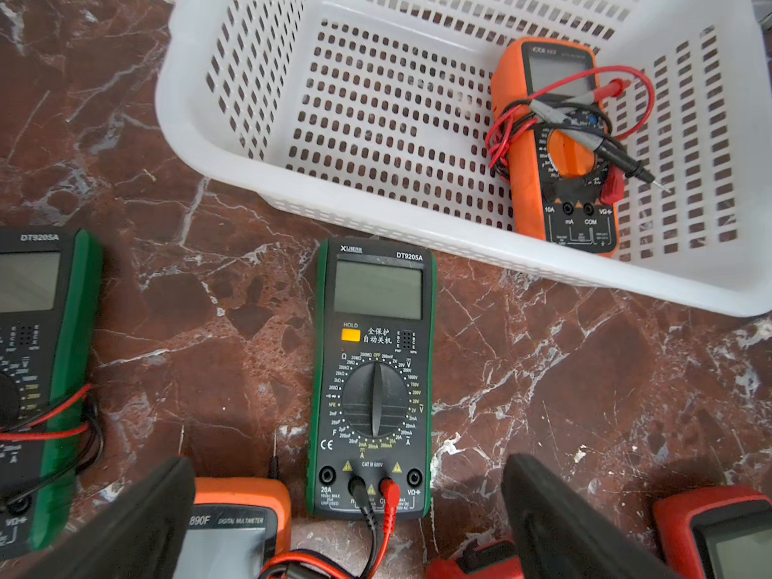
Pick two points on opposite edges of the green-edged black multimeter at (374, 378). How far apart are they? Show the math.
Physical size ≈ 7.7 cm
Edge pixels: (315, 377), (430, 380)
Apparent size = √((430 − 315)² + (380 − 377)²) = 115 px
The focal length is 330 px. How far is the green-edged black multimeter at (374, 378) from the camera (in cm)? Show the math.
Depth = focal length × physical size ÷ apparent size = 330 × 7.7 ÷ 115 = 22.1 cm
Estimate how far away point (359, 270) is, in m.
0.228
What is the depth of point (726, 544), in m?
0.219
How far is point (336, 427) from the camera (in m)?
0.203
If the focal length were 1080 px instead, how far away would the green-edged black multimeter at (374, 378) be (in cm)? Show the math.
Depth = focal length × physical size ÷ apparent size = 1080 × 7.7 ÷ 115 = 72.3 cm
